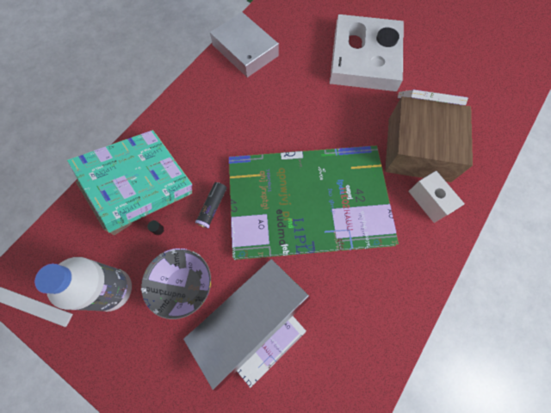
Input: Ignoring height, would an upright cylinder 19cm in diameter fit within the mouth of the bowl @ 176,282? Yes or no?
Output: No.
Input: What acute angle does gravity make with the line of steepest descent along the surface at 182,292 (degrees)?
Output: 90°.
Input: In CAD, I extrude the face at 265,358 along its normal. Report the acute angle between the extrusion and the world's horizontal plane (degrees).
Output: 90°.
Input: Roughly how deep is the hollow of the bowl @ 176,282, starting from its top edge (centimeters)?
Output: 3cm.
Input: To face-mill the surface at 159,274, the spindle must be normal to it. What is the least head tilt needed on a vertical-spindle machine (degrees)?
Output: 55°.
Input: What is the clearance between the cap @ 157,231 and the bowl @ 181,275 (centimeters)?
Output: 4cm.
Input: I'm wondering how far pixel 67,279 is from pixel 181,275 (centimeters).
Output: 15cm.
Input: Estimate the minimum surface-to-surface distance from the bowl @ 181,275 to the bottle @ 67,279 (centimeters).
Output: 3cm.
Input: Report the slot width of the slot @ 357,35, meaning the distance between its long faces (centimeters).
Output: 3cm.
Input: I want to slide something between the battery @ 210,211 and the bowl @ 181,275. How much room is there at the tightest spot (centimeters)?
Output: 5cm.
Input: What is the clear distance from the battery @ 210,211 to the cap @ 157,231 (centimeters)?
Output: 5cm.
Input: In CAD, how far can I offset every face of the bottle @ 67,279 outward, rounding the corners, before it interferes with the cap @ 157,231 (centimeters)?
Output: 7cm.
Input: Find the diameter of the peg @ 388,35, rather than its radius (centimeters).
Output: 4cm.
